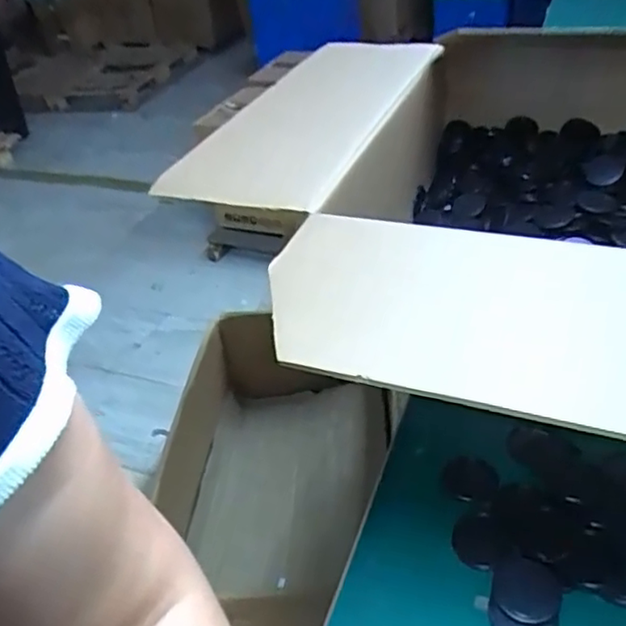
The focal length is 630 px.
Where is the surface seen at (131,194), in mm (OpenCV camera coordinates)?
(-787, -515, 2719)

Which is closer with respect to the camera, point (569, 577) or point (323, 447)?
point (569, 577)

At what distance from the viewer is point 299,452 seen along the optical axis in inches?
54.88

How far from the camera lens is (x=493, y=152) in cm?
102.8

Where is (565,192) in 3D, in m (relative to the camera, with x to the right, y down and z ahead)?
(0.375, -0.179, 0.922)

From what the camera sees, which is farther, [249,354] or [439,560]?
[249,354]

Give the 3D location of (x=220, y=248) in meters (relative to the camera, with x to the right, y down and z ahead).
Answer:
(-0.349, -0.243, 2.361)

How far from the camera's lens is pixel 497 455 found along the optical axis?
615 millimetres

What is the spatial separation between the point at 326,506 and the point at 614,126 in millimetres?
904

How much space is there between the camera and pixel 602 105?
104.2cm

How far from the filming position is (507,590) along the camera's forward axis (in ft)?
1.667

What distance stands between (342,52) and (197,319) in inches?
49.63

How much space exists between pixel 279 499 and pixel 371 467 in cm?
23.9

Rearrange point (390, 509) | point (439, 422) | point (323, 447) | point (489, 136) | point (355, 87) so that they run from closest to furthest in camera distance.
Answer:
point (390, 509), point (439, 422), point (489, 136), point (355, 87), point (323, 447)

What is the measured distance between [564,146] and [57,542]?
96.7 centimetres

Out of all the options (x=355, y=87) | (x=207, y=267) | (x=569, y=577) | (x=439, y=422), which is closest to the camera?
(x=569, y=577)

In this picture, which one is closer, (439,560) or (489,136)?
(439,560)

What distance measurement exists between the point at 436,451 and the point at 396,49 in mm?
695

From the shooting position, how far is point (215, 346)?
1.525 meters

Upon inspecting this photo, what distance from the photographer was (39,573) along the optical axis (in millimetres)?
220

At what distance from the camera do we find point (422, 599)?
0.515 metres

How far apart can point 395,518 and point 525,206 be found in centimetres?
55.7

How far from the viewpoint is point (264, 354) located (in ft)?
4.858
